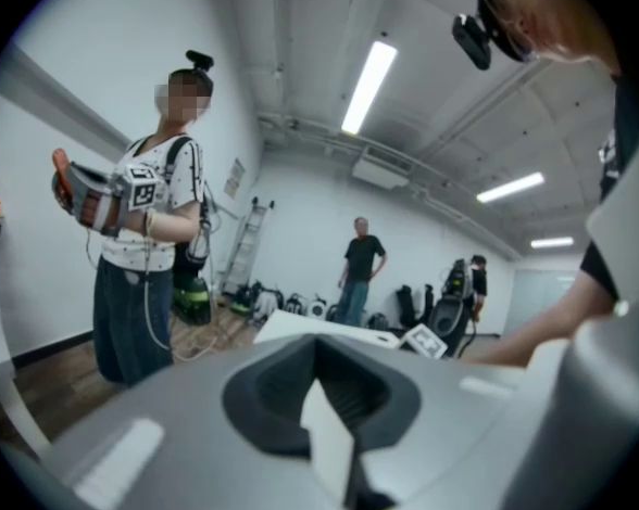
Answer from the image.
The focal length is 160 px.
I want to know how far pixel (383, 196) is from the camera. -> About 3.12 meters.
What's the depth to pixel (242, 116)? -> About 1.65 meters.
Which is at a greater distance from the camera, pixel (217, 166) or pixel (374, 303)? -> Pixel (374, 303).
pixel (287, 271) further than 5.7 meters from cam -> Nope.
